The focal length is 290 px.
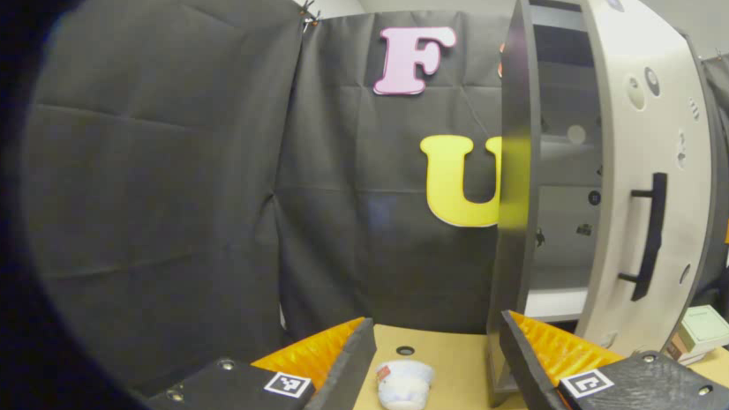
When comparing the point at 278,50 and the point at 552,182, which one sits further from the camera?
the point at 278,50

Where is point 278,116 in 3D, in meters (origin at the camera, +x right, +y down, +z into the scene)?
(-0.331, -0.350, 0.960)

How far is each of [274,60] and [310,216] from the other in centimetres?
66.1

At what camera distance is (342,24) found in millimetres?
960

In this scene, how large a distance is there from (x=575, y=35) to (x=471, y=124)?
0.499 meters

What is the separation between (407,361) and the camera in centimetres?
58.5

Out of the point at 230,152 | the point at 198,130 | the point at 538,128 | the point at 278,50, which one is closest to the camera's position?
the point at 538,128

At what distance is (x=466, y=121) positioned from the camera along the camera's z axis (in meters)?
0.821

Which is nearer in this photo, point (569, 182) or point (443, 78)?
point (569, 182)

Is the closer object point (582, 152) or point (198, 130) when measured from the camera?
point (582, 152)

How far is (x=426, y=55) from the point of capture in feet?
2.805

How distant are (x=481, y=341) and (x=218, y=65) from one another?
1299 millimetres

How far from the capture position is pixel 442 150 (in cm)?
84.0

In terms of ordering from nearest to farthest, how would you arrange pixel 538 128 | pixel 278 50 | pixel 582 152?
pixel 538 128, pixel 582 152, pixel 278 50

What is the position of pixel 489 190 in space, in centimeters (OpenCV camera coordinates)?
(37.8, -4.5, 79.4)

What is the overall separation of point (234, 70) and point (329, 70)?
14.99 inches

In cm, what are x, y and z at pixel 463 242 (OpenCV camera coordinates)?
(30.3, 13.9, 82.9)

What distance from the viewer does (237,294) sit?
31.73 inches

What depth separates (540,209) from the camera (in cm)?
60.2

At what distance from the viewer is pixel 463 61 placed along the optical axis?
820mm

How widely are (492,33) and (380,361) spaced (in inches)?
52.34

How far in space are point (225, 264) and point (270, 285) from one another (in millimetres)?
210

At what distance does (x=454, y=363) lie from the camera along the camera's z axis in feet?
2.260
